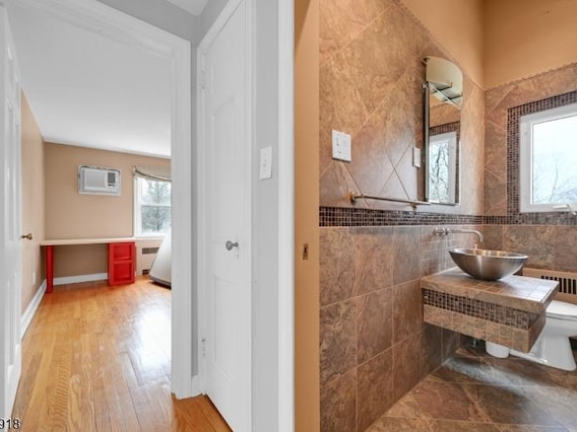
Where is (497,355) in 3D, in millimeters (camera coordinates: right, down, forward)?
(1586, 1060, 2055)

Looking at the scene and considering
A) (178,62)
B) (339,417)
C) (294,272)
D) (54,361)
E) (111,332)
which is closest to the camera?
(294,272)

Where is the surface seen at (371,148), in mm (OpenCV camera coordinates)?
(422, -345, 1381)

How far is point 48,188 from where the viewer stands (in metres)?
4.35

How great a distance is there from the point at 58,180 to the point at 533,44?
6.24 m

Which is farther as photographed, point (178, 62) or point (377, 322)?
point (178, 62)

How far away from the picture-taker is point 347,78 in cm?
125

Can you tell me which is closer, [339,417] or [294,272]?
[294,272]

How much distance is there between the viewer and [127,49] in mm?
2087

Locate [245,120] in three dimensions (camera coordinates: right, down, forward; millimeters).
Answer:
(-200, -447, 1266)

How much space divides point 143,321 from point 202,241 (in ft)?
5.91

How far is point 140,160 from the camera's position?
5.26m

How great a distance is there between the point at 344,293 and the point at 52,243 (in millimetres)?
4509

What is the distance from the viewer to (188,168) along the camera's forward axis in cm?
168

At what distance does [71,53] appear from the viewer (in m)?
2.13

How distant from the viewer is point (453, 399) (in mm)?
1599

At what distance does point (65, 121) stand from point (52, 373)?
313 cm

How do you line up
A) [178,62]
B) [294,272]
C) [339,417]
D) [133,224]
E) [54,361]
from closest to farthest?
1. [294,272]
2. [339,417]
3. [178,62]
4. [54,361]
5. [133,224]

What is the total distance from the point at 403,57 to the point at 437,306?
151cm

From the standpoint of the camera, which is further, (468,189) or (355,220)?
(468,189)

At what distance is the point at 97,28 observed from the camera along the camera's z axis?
58.5 inches

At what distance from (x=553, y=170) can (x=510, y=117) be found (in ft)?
1.87

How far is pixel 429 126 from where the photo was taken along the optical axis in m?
1.77
